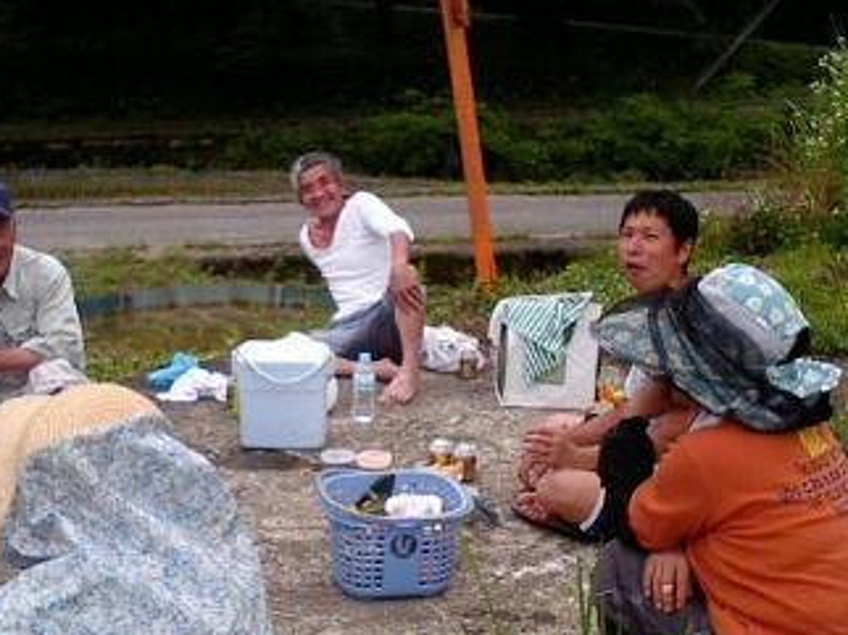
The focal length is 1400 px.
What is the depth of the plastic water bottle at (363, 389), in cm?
579.3
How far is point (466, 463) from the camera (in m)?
5.00
